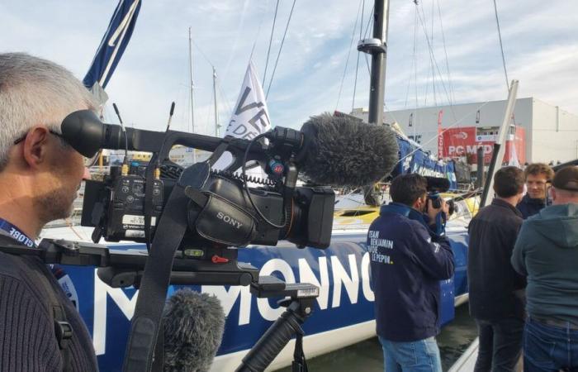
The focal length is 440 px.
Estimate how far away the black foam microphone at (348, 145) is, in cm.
108.2
